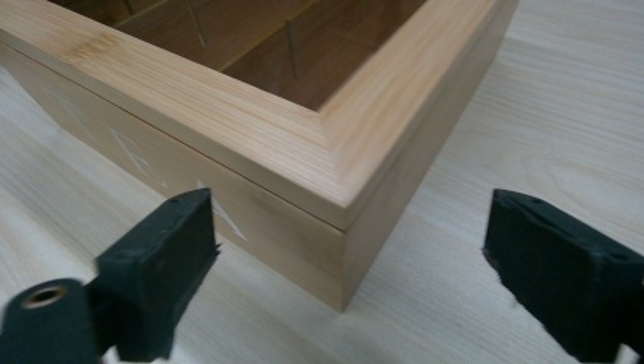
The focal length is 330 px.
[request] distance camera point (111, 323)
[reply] 2.4 in.
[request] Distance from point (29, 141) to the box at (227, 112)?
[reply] 8.2 in.
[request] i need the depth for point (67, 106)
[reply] 6.6 in.
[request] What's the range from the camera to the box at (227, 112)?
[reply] 3.9 in.
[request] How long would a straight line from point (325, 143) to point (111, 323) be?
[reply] 2.5 in.
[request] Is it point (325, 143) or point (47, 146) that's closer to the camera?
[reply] Point (325, 143).
